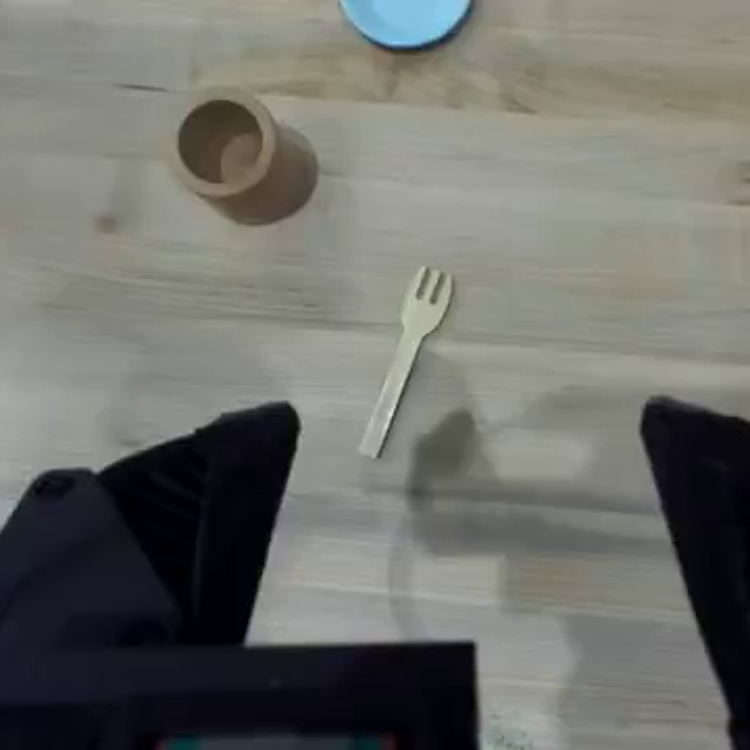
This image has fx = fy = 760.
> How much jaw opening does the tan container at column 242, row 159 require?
5.3 cm.
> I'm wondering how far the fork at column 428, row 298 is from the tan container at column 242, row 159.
13.0 cm.
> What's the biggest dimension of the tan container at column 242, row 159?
7.7 cm.
